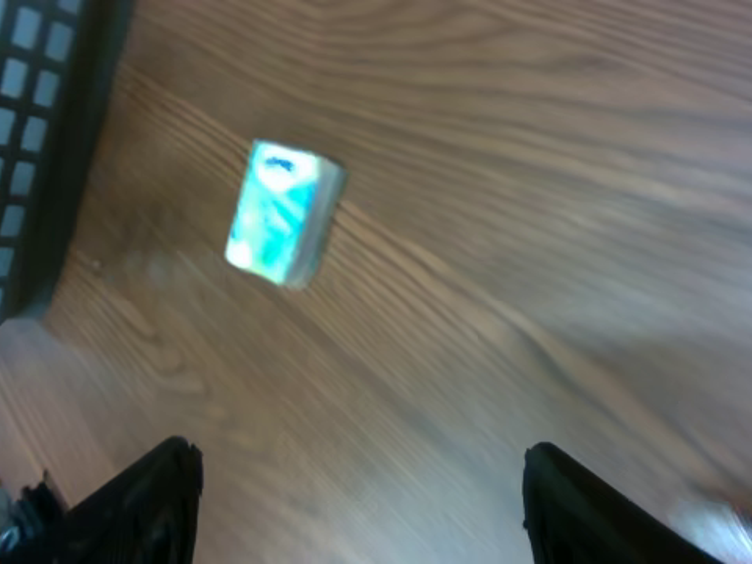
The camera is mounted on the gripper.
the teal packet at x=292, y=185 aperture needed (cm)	6
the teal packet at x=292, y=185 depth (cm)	28
